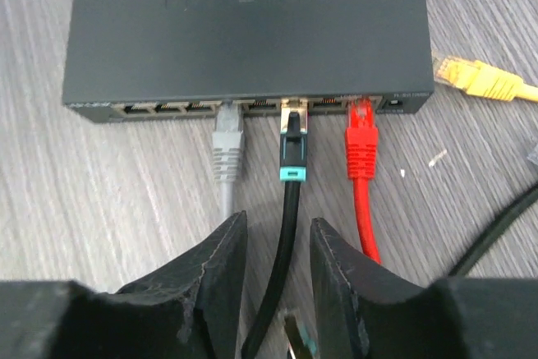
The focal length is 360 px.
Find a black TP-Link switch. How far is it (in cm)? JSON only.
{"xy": [181, 48], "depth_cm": 15.3}
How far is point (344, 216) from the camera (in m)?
0.161
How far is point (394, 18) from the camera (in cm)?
15.0
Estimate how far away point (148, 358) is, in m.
0.054
